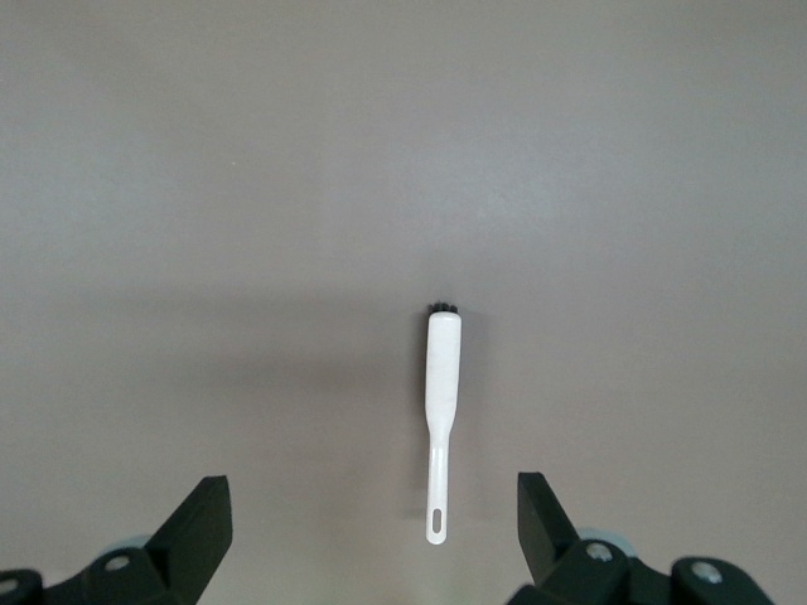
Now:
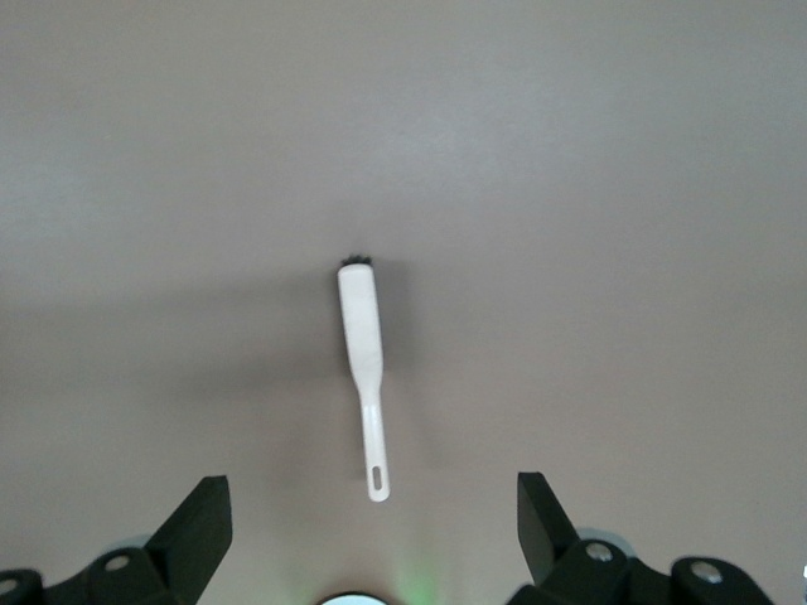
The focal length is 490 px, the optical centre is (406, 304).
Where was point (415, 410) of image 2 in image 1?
[476, 458]
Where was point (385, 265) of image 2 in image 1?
[469, 315]
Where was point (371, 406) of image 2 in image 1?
[439, 449]
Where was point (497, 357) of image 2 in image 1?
[562, 417]
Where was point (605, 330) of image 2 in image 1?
[670, 406]
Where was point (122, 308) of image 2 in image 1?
[217, 322]
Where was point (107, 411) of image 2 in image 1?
[183, 418]
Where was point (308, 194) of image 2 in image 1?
[408, 241]
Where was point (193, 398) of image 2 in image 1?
[266, 417]
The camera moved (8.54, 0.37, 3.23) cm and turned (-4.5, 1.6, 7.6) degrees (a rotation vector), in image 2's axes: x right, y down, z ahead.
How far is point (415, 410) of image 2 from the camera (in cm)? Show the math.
In image 1: (476, 458)
Lens distortion: small
Corrected for the turn = (476, 458) rotated by (4.5, -1.6, -7.6) degrees = (478, 407)
Parallax in x = 478 - 415 = 63 px
Pixels from centre = 478 - 406 = 72 px
Depth = (focal length * move right - pixels from centre * move ahead) / parallax = (490 * 8.54 - 72 * 3.23) / 63 = (4184.6 - 232.56) / 63 = 3952.04 / 63 = 62.7 cm
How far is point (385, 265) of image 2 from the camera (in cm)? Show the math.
In image 1: (469, 315)
Lens distortion: small
Corrected for the turn = (469, 315) rotated by (4.5, -1.6, -7.6) degrees = (454, 269)
Parallax in x = 454 - 385 = 69 px
Pixels from centre = 454 - 406 = 48 px
Depth = (focal length * move right - pixels from centre * move ahead) / parallax = (490 * 8.54 - 48 * 3.23) / 69 = (4184.6 - 155.04) / 69 = 4029.56 / 69 = 58.4 cm
